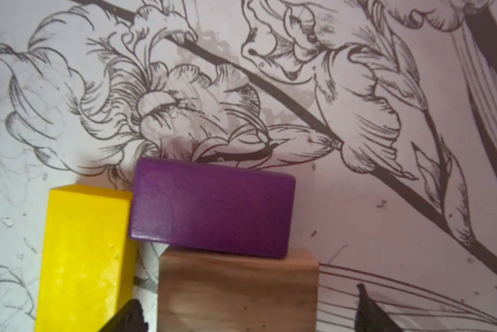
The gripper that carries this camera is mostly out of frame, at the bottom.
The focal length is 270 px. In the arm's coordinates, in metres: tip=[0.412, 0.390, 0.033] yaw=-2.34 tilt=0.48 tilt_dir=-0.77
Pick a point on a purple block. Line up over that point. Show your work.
Purple block: pixel (203, 207)
Spot straight below the gripper: (249, 306)
Gap right in the picture ≈ -0.019 m
Gap up in the picture ≈ 0.035 m
Picture right, in the arm's axes = (cos(yaw), sin(yaw)) = (cos(-2.34), sin(-2.34)) = (-0.696, -0.718)
Picture up, in the arm's axes = (-sin(yaw), cos(yaw)) = (0.718, -0.696)
Move = gap right × picture right + gap up × picture up = -0.019 × (-0.696, -0.718) + 0.035 × (0.718, -0.696) = (0.038, -0.011) m
New position = tip + move = (0.412, 0.390) + (0.038, -0.011) = (0.450, 0.379) m
Distance to move = √(0.038² + (-0.011)²) = 0.040 m
Lined up before the move (within 0.02 m)? 0.040 ≥ 0.02, so no
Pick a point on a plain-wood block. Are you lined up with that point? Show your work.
Plain-wood block: pixel (227, 297)
Spot straight below the gripper: (249, 306)
Gap right in the picture ≈ -0.009 m
Gap up in the picture ≈ 0.004 m
Picture right, in the arm's axes = (cos(yaw), sin(yaw)) = (cos(-2.34), sin(-2.34)) = (-0.696, -0.718)
Picture up, in the arm's axes = (-sin(yaw), cos(yaw)) = (0.718, -0.696)
Move = gap right × picture right + gap up × picture up = -0.009 × (-0.696, -0.718) + 0.004 × (0.718, -0.696) = (0.009, 0.004) m
New position = tip + move = (0.412, 0.390) + (0.009, 0.004) = (0.421, 0.394) m
Distance to move = √(0.009² + 0.004²) = 0.010 m
Lined up (within 0.02 m)? 0.010 < 0.02, so yes
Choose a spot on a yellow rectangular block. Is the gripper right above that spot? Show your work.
Yellow rectangular block: pixel (88, 247)
Spot straight below the gripper: (249, 306)
Gap right in the picture ≈ -0.060 m
Gap up in the picture ≈ 0.021 m
Picture right, in the arm's axes = (cos(yaw), sin(yaw)) = (cos(-2.34), sin(-2.34)) = (-0.696, -0.718)
Picture up, in the arm's axes = (-sin(yaw), cos(yaw)) = (0.718, -0.696)
Move = gap right × picture right + gap up × picture up = -0.060 × (-0.696, -0.718) + 0.021 × (0.718, -0.696) = (0.057, 0.028) m
New position = tip + move = (0.412, 0.390) + (0.057, 0.028) = (0.469, 0.418) m
Distance to move = √(0.057² + 0.028²) = 0.064 m
Lined up (within 0.02 m)? 0.064 ≥ 0.02, so no
